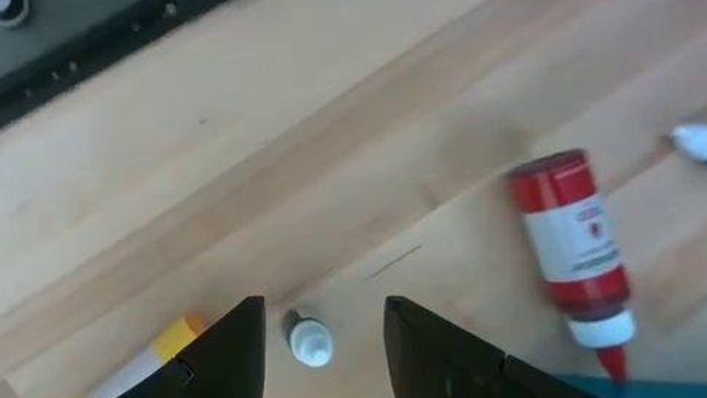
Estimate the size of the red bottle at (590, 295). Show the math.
Real span: about 12.1 cm
Endpoints: (544, 157), (619, 380)
Span in the image = sqrt((619 - 544)^2 + (380 - 157)^2) = 235 px
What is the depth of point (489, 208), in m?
0.246
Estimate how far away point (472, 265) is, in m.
0.246
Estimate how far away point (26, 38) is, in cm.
21.4
